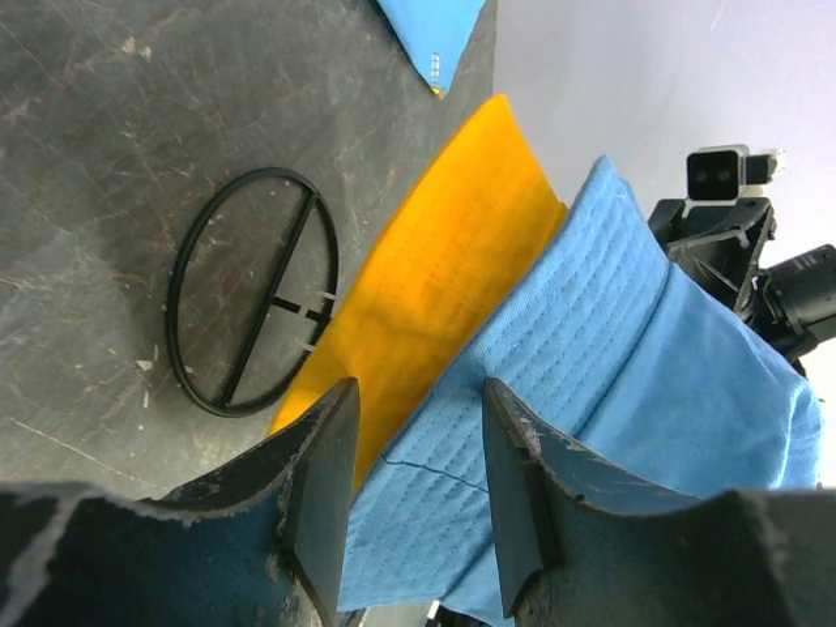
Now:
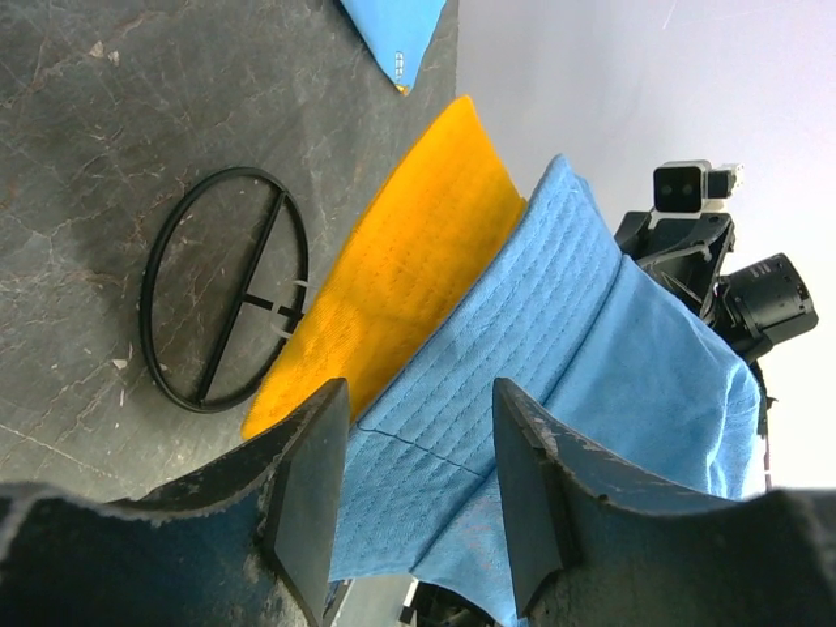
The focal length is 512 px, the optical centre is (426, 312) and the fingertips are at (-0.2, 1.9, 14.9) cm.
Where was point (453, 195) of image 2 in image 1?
[487, 200]
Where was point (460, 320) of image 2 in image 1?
[489, 337]
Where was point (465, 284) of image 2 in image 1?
[498, 297]
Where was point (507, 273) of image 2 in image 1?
[543, 287]
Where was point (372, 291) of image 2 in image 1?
[398, 305]
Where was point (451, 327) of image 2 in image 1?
[479, 343]
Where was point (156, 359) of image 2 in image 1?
[181, 361]
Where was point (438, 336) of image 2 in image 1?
[466, 353]
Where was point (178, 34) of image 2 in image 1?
[211, 31]
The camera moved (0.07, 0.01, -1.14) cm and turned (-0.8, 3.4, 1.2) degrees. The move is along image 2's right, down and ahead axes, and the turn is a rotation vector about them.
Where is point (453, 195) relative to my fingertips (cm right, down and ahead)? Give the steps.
Match in image 1: (487, 200)
Lens distortion: small
Without the rotation = (487, 200) rotated by (0.8, -3.4, -1.2) degrees = (454, 192)
Disparity in y = 192 - 195 = -3 px, too small to triangulate
Depth by eye ≈ 18.4 cm
Right of the camera = (x - centre x) × depth / focal length = (453 - 426) × 18.4 / 512 = 1.0 cm
Down from the camera = (y - centre y) × depth / focal length = (195 - 312) × 18.4 / 512 = -4.2 cm
From the fingertips = (right, down, depth) - fingertips = (1.0, -4.2, 18.4) - (-0.2, 1.9, 14.9) = (1.2, -6.1, 3.5) cm
Between the fingers? no
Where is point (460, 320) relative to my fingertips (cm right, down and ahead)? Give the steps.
Match in image 1: (489, 337)
Lens distortion: small
Without the rotation = (489, 337) rotated by (0.8, -3.4, -1.2) degrees = (459, 329)
Disparity in y = 329 - 320 = 9 px, too small to triangulate
Depth by eye ≈ 17.2 cm
Right of the camera = (x - centre x) × depth / focal length = (460 - 426) × 17.2 / 512 = 1.1 cm
Down from the camera = (y - centre y) × depth / focal length = (320 - 312) × 17.2 / 512 = 0.3 cm
From the fingertips = (right, down, depth) - fingertips = (1.1, 0.3, 17.2) - (-0.2, 1.9, 14.9) = (1.3, -1.6, 2.3) cm
Between the fingers? no
